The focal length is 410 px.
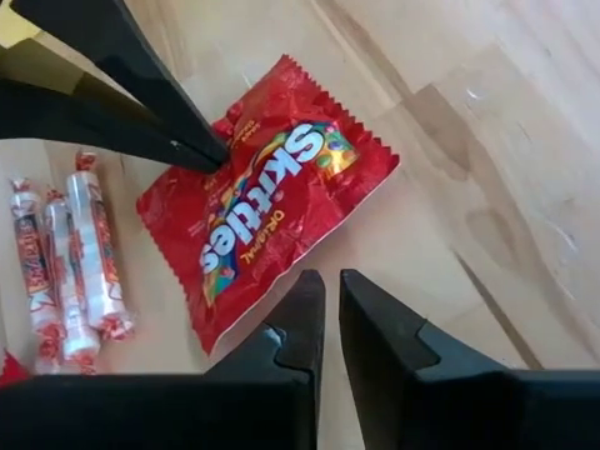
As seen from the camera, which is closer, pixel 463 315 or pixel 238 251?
pixel 463 315

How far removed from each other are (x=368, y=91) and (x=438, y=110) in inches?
0.95

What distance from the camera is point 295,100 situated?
0.139 m

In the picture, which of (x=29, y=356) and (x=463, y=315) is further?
(x=29, y=356)

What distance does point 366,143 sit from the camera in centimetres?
12.5

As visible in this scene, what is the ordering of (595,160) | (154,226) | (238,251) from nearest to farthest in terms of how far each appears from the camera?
(595,160), (238,251), (154,226)

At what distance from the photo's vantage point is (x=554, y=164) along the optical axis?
0.352 ft

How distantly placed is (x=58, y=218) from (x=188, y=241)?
0.063 m

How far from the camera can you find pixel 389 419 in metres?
0.071

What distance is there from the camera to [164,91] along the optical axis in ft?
0.421

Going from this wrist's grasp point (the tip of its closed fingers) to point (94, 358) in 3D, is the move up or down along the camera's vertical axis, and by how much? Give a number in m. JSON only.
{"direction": "down", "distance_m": 0.031}

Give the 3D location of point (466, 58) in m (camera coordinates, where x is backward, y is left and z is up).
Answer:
(-0.124, -0.051, 0.051)

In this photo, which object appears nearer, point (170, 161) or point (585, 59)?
point (585, 59)

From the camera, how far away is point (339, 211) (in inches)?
4.82

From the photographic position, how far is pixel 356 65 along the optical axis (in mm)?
138

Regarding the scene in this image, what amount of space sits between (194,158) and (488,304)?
10.4 cm

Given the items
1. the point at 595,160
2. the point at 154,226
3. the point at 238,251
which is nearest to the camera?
the point at 595,160

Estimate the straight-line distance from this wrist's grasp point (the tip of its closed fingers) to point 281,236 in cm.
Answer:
2.8

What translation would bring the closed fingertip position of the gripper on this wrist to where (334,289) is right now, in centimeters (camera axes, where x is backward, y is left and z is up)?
(-1.4, 0.1, -0.1)

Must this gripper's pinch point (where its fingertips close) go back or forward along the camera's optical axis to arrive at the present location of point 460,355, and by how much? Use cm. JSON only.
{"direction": "back", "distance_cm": 4.5}

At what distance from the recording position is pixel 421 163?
0.399 ft

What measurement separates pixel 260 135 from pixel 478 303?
3.37 inches

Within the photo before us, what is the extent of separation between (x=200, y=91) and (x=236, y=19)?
3.3 centimetres

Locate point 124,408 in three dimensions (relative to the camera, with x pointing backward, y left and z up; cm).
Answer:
(-3.5, 1.5, -1.6)

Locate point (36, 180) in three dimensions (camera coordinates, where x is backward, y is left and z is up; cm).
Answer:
(-19.0, 12.4, 2.1)

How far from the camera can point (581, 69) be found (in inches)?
4.34
